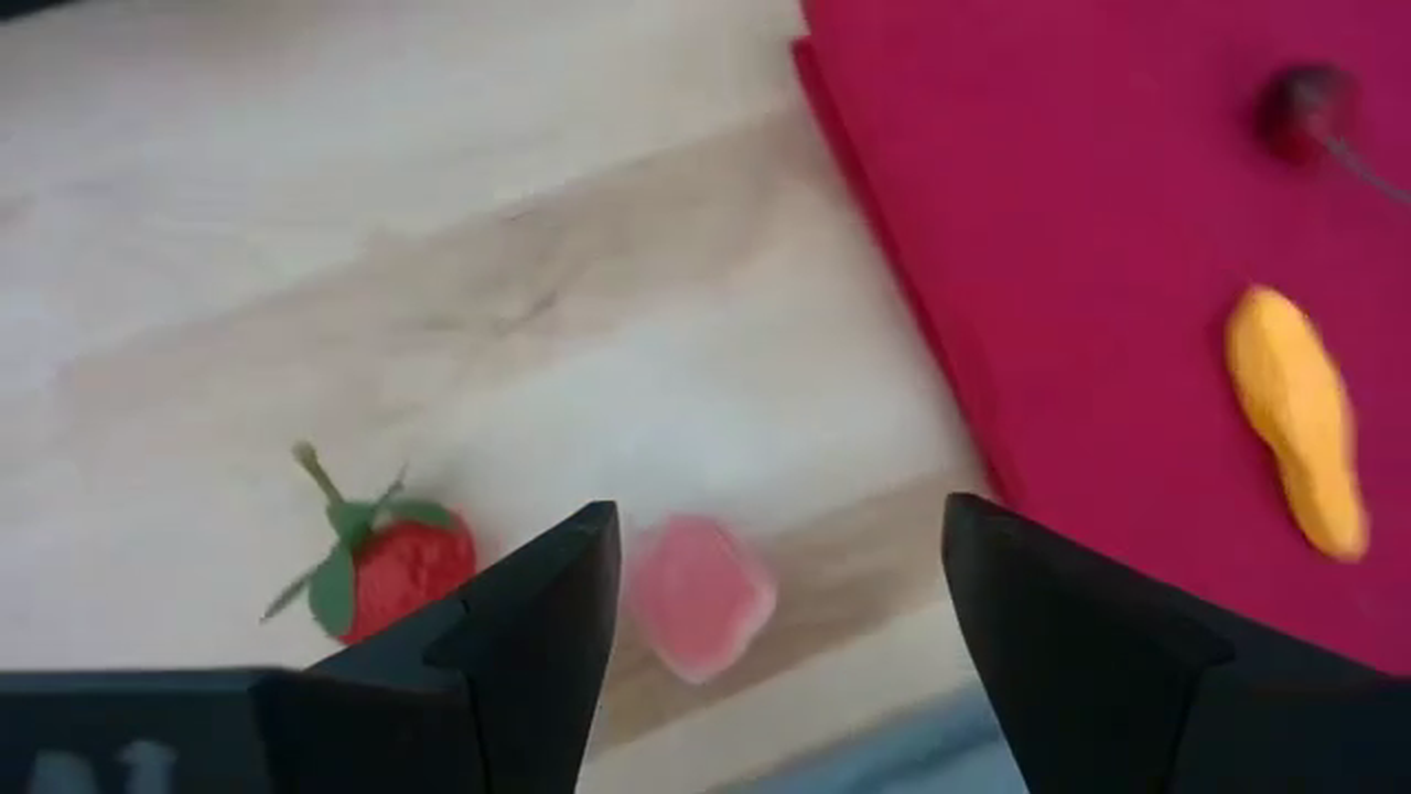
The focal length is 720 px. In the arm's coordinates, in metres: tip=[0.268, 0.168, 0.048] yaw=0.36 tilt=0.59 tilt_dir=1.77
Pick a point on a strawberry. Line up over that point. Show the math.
Strawberry: at (395, 567)
Going straight down, the gripper lands at: (726, 546)
Offset right in the picture: about -0.068 m
Offset up in the picture: about -0.005 m
Picture right, in the arm's axes = (cos(yaw), sin(yaw)) = (cos(0.36), sin(0.36)) = (0.936, 0.352)
Picture up, in the arm's axes = (-sin(yaw), cos(yaw)) = (-0.352, 0.936)
Move = offset right * picture right + offset up * picture up = -0.068 * (0.936, 0.352) + (-0.005) * (-0.352, 0.936) = (-0.062, -0.029) m
New position = tip + move = (0.268, 0.168) + (-0.062, -0.029) = (0.206, 0.139) m
Length of the move = sqrt((-0.062)^2 + (-0.029)^2) = 0.068 m
Lined up already (within 0.02 m)? 0.068 >= 0.02, so no
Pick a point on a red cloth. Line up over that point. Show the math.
Red cloth: at (1059, 243)
Going straight down, the gripper lands at: (726, 546)
Offset right in the picture: about 0.088 m
Offset up in the picture: about 0.078 m
Picture right, in the arm's axes = (cos(yaw), sin(yaw)) = (cos(0.36), sin(0.36)) = (0.936, 0.352)
Picture up, in the arm's axes = (-sin(yaw), cos(yaw)) = (-0.352, 0.936)
Move = offset right * picture right + offset up * picture up = 0.088 * (0.936, 0.352) + 0.078 * (-0.352, 0.936) = (0.055, 0.104) m
New position = tip + move = (0.268, 0.168) + (0.055, 0.104) = (0.323, 0.272) m
Length of the move = sqrt(0.055^2 + 0.104^2) = 0.118 m
Lined up already (within 0.02 m)? 0.118 >= 0.02, so no
